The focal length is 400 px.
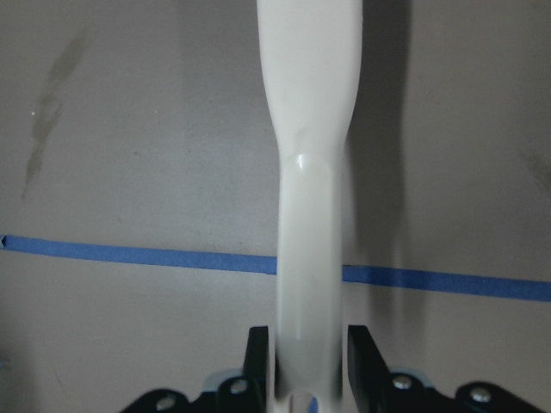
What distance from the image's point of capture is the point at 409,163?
193 millimetres

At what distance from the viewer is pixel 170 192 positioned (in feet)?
0.732

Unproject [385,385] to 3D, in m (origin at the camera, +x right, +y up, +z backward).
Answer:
(0.030, -0.050, -0.112)

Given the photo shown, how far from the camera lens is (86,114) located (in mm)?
226

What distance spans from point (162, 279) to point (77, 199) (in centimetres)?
6.9

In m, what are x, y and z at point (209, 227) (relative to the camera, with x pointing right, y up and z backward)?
(-0.037, -0.012, -0.222)

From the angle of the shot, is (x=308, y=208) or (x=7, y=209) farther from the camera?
(x=7, y=209)

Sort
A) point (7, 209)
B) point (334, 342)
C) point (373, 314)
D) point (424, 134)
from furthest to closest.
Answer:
1. point (7, 209)
2. point (373, 314)
3. point (424, 134)
4. point (334, 342)

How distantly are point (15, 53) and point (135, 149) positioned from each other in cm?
9.1

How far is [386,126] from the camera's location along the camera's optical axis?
0.192 meters

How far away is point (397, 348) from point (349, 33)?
0.159 meters

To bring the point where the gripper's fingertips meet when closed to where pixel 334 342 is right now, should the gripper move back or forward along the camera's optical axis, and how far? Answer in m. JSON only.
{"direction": "back", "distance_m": 0.025}

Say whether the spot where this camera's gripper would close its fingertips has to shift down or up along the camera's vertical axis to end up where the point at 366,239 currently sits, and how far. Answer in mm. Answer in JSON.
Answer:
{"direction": "up", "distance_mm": 41}

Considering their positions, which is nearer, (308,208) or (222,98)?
(308,208)

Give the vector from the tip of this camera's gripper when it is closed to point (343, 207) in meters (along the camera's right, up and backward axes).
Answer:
(0.022, 0.057, -0.043)

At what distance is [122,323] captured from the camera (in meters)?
0.246

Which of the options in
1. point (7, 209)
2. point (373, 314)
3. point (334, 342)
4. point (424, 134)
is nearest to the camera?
point (334, 342)

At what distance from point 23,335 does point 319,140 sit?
0.249m

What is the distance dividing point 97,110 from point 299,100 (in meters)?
0.140

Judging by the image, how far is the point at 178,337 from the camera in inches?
9.41

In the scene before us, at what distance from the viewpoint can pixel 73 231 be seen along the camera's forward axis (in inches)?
9.52

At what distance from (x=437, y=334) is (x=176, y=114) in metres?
0.178

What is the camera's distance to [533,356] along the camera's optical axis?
19.6 centimetres

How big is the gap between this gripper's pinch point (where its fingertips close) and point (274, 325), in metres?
0.067

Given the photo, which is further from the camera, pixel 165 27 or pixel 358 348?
pixel 165 27

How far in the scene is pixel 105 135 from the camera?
225 mm

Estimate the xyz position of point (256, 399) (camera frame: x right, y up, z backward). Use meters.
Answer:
(-0.005, -0.052, -0.107)
